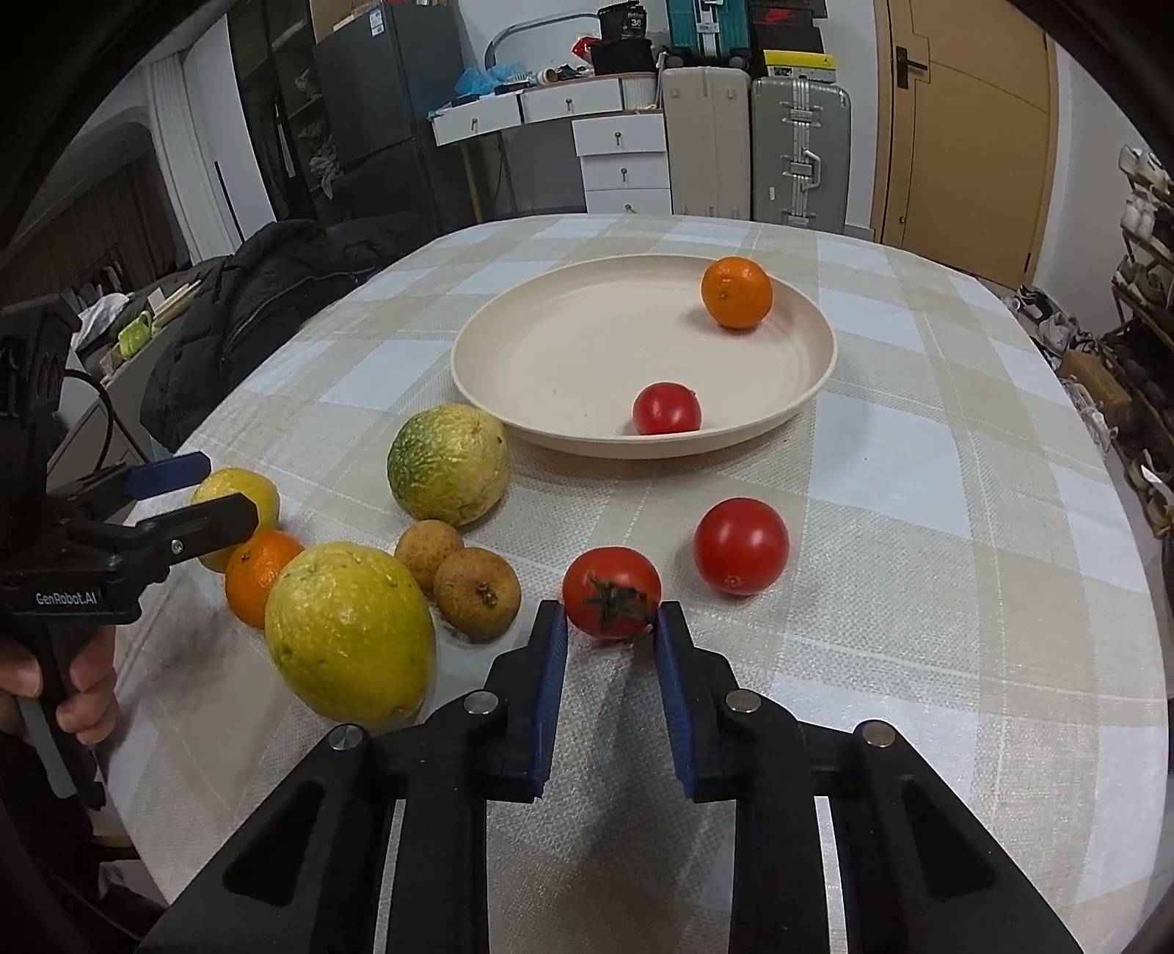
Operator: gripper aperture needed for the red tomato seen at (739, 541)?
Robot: 2.9 cm
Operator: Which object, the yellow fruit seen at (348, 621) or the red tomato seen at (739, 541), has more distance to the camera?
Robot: the red tomato
